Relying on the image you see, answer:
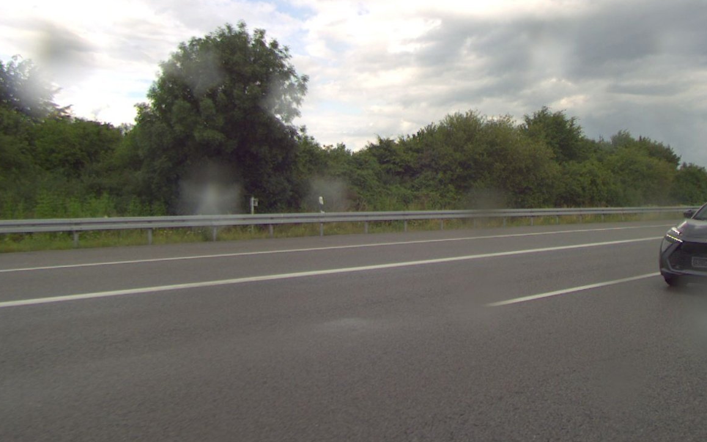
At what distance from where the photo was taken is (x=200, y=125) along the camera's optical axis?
1011 inches

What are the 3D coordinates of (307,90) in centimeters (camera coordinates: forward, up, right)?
(2797, 584, -211)

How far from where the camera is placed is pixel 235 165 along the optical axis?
28793 mm

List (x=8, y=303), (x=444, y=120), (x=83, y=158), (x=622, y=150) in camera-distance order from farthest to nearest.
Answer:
(x=622, y=150) > (x=444, y=120) > (x=83, y=158) > (x=8, y=303)

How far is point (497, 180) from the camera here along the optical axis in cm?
4095

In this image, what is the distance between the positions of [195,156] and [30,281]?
17.8 meters

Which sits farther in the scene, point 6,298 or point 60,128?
point 60,128

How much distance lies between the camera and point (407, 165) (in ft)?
140

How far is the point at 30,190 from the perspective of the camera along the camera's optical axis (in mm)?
26848

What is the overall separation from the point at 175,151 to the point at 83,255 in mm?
13940

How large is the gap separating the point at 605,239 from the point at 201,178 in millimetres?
17944

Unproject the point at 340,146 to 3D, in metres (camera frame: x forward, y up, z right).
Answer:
(46.14, 5.49, -0.92)

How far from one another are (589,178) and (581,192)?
1.45m

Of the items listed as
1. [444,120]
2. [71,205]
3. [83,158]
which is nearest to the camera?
[71,205]

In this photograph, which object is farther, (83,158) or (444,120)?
(444,120)

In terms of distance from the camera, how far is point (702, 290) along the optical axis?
898cm

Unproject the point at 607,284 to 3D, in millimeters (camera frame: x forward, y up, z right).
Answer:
(9675, -964, 4034)

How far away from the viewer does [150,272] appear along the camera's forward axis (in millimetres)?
10607

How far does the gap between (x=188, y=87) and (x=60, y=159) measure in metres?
11.1

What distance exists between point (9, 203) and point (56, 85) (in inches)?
748

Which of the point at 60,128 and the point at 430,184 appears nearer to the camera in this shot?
the point at 60,128

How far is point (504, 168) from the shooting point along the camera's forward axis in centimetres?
4111

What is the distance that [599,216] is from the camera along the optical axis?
31.8 metres
